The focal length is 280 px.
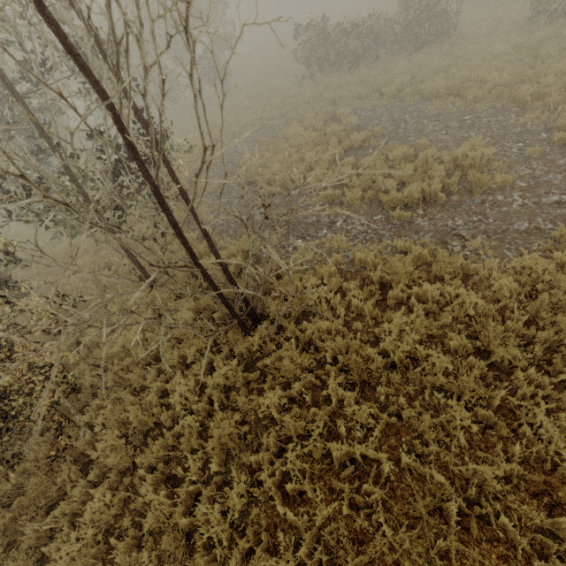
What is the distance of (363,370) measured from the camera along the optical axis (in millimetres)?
4496

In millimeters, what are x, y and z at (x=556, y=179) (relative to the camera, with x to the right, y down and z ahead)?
(6585, -2479, 6809)

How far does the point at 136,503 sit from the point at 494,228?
838cm

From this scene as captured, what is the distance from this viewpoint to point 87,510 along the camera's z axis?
4016 mm

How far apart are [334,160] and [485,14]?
19227 mm

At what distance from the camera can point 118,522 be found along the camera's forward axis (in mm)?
4262

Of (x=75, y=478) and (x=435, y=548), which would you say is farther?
(x=75, y=478)

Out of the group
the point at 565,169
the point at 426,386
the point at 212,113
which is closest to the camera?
the point at 426,386

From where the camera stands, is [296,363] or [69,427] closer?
[296,363]

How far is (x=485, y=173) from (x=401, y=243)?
11.4 ft

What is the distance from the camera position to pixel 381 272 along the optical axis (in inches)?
248

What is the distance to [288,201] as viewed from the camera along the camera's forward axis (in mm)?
3303

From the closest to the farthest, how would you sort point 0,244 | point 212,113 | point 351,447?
point 351,447 < point 0,244 < point 212,113

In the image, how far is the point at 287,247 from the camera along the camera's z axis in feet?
26.0

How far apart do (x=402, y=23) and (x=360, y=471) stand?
24.2 metres

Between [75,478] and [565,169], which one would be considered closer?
[75,478]

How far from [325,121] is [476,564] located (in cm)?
1619

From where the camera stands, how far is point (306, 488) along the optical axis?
3.62 m

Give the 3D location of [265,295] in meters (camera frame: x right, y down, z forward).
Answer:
(-0.40, 0.30, 6.61)

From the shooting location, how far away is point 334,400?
4.36 metres

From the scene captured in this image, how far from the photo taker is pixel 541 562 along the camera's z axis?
9.24 ft

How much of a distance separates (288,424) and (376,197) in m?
6.83

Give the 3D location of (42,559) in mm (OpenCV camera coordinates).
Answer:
(-3566, 4105, 4203)
